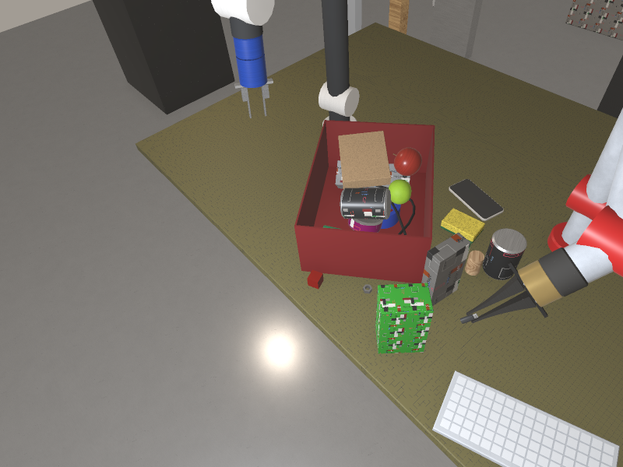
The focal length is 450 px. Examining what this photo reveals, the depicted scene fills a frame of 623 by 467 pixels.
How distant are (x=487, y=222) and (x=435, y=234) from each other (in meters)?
0.143

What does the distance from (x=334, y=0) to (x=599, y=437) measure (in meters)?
1.118

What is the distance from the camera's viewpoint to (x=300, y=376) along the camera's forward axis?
170.1 centimetres

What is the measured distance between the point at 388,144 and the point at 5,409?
1.726m

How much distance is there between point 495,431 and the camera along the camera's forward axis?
2.733 ft

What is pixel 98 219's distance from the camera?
92.32 inches

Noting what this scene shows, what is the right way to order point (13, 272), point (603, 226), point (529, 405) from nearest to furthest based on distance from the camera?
point (603, 226)
point (529, 405)
point (13, 272)

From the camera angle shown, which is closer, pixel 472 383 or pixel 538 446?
pixel 538 446

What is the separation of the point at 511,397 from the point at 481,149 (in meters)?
0.775

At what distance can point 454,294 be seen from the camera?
104.7 centimetres

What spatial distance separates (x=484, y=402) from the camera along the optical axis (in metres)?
0.865

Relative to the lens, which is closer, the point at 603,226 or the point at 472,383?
the point at 603,226

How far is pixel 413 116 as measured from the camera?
1.510 m

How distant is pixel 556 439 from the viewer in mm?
814

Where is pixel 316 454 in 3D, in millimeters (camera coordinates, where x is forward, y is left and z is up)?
(1516, -17, -752)

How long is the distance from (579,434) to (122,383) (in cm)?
154.9

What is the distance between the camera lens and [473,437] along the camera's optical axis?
2.713 ft

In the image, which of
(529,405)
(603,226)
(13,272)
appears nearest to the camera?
(603,226)

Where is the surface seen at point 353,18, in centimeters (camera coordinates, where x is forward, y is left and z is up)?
(210.4, -20.0, 101.5)

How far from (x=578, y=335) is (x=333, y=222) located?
627 mm

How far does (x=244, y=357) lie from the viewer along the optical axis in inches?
69.63

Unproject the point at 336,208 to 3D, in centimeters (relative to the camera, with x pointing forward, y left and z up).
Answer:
(125.3, -6.9, 6.9)
